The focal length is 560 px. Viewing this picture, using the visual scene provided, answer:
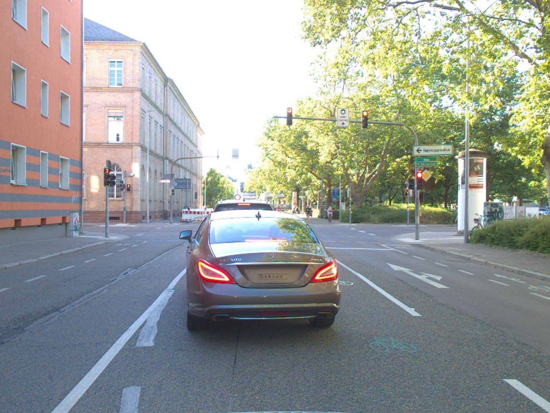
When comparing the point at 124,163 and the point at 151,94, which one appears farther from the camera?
the point at 151,94

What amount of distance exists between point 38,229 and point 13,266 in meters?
8.63

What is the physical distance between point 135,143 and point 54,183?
2103 centimetres

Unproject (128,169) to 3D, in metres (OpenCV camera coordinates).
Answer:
(-11.62, -2.79, 44.38)

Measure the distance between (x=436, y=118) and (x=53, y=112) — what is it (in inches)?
1292

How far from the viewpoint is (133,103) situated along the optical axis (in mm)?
44386

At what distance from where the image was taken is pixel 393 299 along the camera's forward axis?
945 centimetres

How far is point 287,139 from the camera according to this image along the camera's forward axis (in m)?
72.9

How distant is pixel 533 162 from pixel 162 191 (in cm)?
4051

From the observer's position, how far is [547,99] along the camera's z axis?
15.8 meters

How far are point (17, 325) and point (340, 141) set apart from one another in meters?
49.0

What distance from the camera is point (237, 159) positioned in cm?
4838

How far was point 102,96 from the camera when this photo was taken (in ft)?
145

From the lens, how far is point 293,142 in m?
66.9

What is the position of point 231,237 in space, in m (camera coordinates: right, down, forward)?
(-0.52, 0.35, 6.61)

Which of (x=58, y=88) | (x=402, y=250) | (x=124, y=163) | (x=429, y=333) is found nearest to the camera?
(x=429, y=333)

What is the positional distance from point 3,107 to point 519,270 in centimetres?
1677

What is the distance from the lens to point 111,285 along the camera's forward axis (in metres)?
11.0

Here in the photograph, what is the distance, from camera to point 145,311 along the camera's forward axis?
8.34 meters

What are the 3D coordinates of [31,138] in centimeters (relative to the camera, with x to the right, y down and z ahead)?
(-924, -247, 2116)

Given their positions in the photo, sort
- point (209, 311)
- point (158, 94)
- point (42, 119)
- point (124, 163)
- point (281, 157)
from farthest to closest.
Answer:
point (281, 157) > point (158, 94) > point (124, 163) > point (42, 119) > point (209, 311)

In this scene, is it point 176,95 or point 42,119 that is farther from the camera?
point 176,95

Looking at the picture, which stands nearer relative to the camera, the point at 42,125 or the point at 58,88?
the point at 42,125
